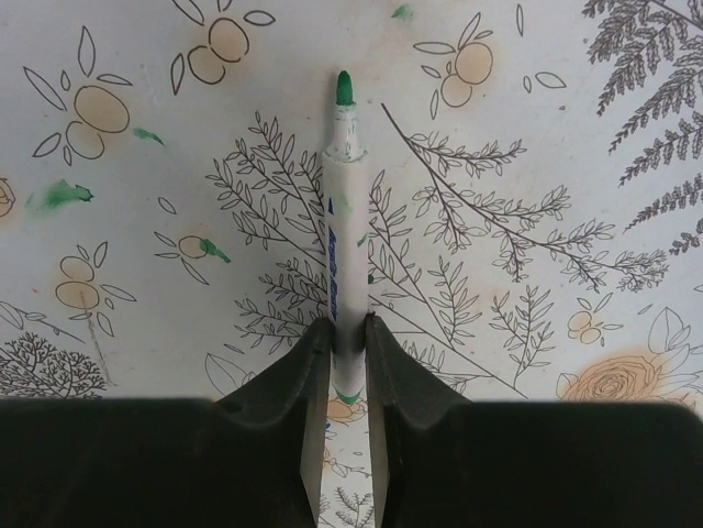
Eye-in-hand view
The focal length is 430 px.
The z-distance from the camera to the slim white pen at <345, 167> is 12 cm.
